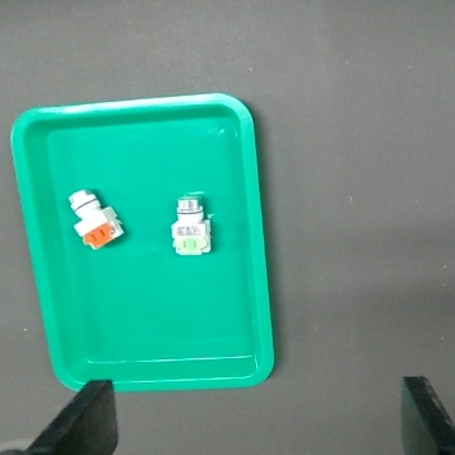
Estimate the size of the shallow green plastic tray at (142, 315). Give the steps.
Physical size ≈ 33.3 cm
Opposite edges: (129, 101), (155, 389)
Size in the image = √((155 - 129)² + (389 - 101)²) = 289 px
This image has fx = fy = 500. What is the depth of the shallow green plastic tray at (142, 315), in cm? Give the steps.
Distance = focal length · physical size / size in the image = 500 · 33.3 / 289 = 57.6 cm
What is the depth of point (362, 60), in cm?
51.5
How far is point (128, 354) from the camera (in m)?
0.60
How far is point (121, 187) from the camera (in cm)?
55.8
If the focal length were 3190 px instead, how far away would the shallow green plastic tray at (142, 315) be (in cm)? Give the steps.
Distance = focal length · physical size / size in the image = 3190 · 33.3 / 289 = 367.6 cm
